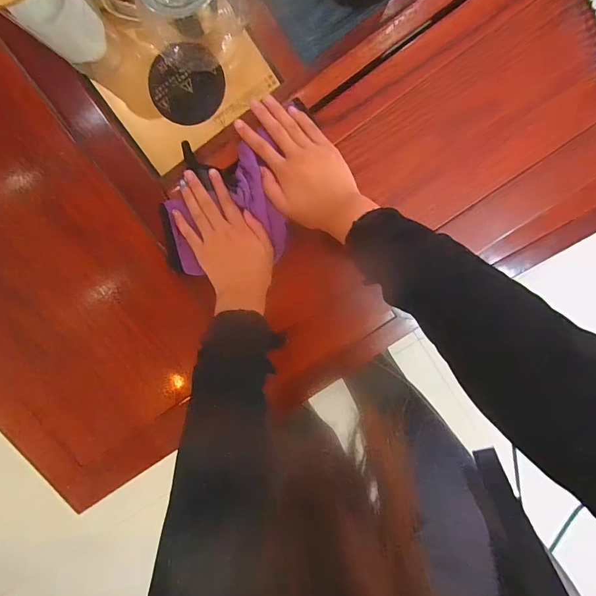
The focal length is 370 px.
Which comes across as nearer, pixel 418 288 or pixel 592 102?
pixel 418 288

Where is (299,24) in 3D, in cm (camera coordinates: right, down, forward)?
(-0.1, -32.7, 42.6)

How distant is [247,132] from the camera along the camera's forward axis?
41.0 cm

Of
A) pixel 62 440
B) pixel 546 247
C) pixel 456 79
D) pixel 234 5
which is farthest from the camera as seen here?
pixel 546 247

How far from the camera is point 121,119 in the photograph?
432 mm

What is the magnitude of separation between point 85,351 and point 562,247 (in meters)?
0.964

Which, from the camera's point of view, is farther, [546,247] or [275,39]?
[546,247]

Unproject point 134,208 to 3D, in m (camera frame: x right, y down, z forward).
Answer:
(-0.208, -0.114, 0.442)

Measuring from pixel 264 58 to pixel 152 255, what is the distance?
276 mm

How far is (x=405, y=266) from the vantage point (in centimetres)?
33.5

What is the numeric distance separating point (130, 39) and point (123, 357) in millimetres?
395

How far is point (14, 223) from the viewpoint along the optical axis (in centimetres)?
42.3

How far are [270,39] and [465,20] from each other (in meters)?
0.221

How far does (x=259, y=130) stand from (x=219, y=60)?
10.7 centimetres

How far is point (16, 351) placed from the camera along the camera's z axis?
464 millimetres

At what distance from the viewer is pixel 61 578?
1504 mm

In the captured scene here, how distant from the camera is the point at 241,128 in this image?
412mm

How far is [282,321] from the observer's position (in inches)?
19.45

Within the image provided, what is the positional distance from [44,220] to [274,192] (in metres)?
0.291

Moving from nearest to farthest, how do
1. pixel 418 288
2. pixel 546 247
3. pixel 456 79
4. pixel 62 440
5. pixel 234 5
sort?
1. pixel 418 288
2. pixel 234 5
3. pixel 456 79
4. pixel 62 440
5. pixel 546 247

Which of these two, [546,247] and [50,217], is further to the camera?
[546,247]

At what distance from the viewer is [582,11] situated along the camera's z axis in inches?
16.82

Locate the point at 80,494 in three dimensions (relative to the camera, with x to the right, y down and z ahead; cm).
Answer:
(-31.0, 27.6, 50.5)
